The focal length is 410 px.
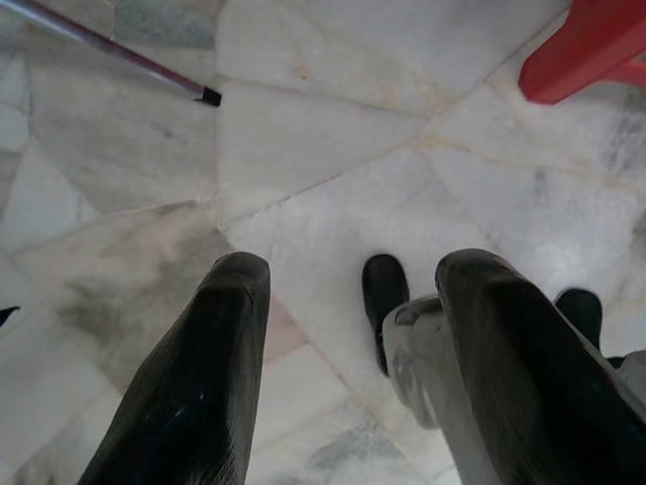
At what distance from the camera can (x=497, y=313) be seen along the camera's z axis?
71 mm

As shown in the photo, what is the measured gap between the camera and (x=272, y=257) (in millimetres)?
647

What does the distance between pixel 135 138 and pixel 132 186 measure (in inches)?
2.96

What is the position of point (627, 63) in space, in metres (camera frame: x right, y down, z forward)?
(0.354, -0.210, 0.487)

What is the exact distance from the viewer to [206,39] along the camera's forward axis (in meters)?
0.65

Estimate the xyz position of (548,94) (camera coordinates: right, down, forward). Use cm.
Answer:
(31.9, -21.1, 59.3)

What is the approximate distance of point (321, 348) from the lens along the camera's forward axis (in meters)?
0.64

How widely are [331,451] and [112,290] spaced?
0.43 m

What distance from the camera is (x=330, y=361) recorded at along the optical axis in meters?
0.64

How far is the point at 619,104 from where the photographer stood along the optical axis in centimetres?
62.1

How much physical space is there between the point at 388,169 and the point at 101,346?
21.24 inches

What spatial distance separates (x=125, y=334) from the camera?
661 millimetres

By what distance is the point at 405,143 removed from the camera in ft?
2.09

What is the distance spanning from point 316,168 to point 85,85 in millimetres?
393

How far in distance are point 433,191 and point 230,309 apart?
602 millimetres

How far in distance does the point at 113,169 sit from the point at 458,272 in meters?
0.69

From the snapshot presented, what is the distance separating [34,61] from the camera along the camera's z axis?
65.7 cm

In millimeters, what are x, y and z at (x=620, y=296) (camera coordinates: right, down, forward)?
(444, 85, 623)
